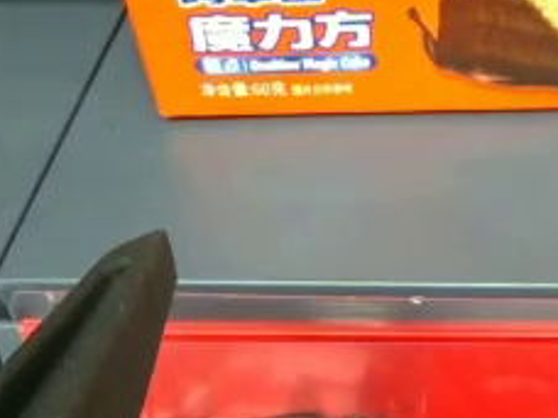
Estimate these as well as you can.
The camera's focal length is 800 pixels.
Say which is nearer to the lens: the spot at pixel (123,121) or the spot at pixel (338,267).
spot at pixel (338,267)

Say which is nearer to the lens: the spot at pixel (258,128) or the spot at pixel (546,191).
spot at pixel (546,191)

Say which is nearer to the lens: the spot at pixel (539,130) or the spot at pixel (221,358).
spot at pixel (221,358)

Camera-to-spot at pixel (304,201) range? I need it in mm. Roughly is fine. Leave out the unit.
234

